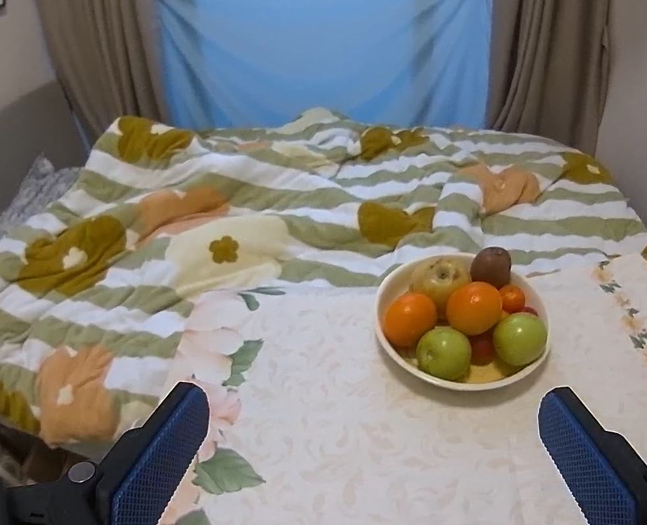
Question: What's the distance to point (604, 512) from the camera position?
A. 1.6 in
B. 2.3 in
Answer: B

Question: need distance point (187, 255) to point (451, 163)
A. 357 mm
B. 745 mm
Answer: B

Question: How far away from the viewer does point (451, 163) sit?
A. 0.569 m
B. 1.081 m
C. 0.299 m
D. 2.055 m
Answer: B

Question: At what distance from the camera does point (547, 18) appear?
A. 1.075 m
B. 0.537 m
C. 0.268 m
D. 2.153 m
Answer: A

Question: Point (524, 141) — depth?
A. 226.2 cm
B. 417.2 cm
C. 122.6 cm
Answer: C

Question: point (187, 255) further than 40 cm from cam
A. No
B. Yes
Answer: B

